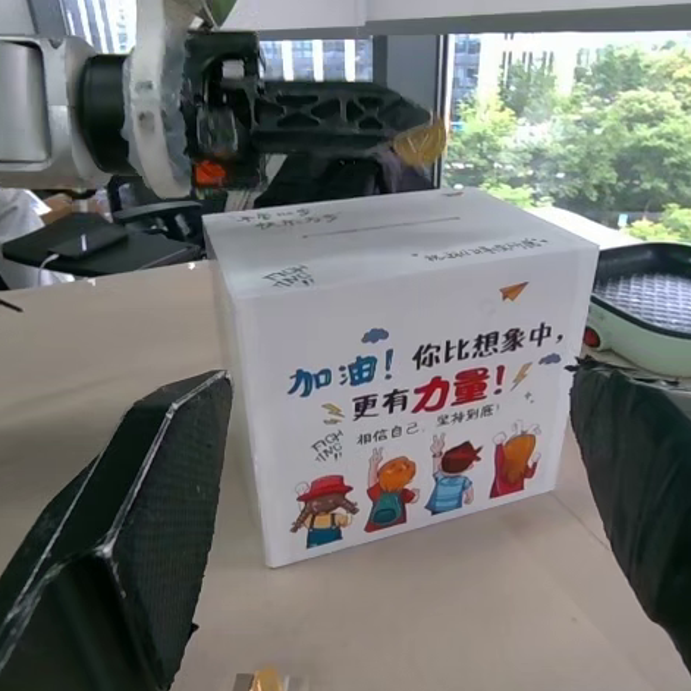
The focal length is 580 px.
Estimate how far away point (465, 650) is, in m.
0.250
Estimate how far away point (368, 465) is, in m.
0.268
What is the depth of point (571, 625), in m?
0.258
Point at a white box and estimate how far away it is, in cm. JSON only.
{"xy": [404, 326], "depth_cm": 24.3}
